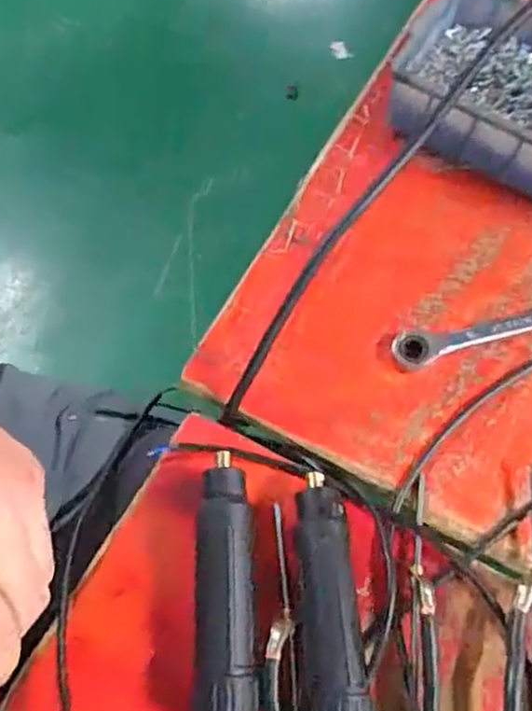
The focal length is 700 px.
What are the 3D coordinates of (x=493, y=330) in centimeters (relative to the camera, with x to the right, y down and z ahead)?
(12.9, -1.4, 39.5)

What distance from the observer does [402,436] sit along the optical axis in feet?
1.232

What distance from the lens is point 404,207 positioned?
0.428 m

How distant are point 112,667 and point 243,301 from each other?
20.3cm

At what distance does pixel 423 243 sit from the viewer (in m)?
0.420

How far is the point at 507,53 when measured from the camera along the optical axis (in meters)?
0.440

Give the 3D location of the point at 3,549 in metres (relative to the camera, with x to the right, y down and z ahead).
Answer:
(-0.099, 0.073, 0.267)

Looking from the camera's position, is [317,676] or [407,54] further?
[407,54]

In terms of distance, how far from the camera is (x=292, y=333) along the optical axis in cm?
40.5

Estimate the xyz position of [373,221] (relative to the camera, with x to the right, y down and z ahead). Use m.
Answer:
(0.065, -0.080, 0.424)

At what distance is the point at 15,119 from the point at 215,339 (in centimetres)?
146.0

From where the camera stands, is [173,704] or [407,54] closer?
[173,704]

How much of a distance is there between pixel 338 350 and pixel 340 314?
23 millimetres

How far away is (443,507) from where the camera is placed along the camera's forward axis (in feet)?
1.179

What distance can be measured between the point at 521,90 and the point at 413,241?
0.123 metres

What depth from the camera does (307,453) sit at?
37.4 cm

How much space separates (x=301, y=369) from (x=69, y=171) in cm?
137.3

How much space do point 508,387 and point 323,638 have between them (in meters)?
0.170

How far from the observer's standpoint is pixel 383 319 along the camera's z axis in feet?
1.337

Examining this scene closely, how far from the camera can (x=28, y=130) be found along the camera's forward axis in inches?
63.30
